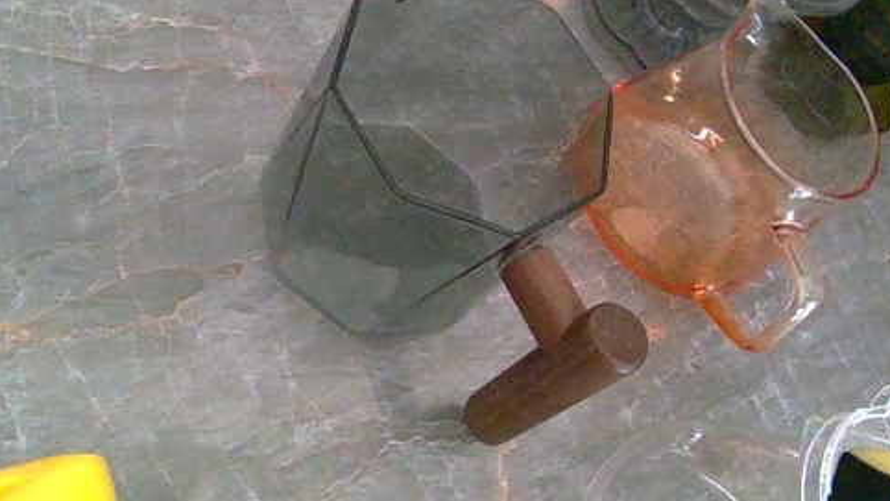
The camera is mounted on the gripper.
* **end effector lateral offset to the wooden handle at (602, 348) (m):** right 0.033
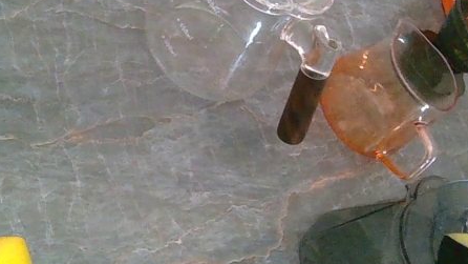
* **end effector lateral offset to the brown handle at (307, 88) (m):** right 0.051
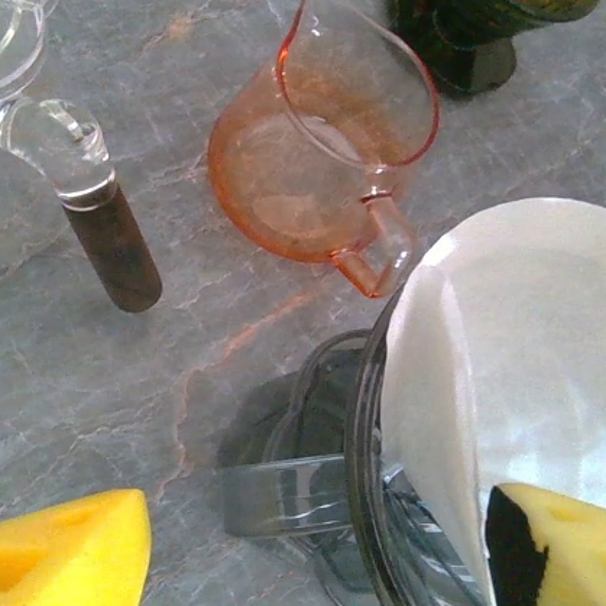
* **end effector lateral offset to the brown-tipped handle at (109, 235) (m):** left 0.073
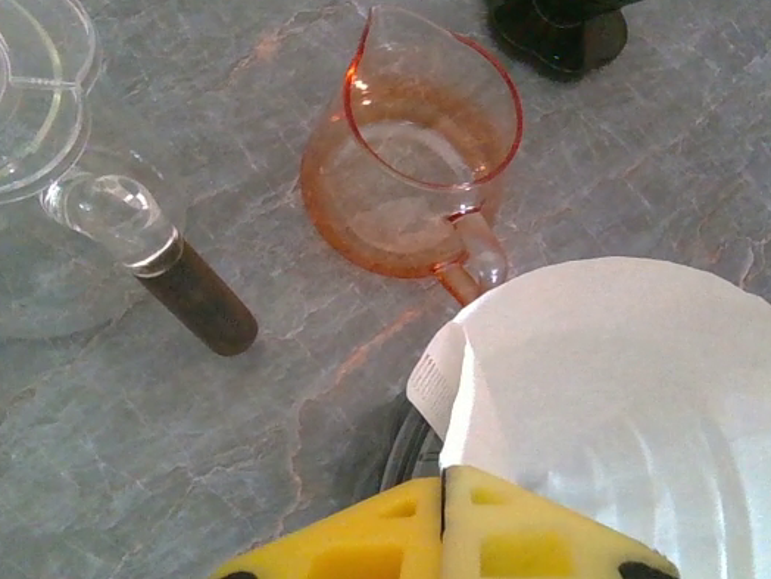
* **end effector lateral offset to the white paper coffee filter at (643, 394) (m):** right 0.042
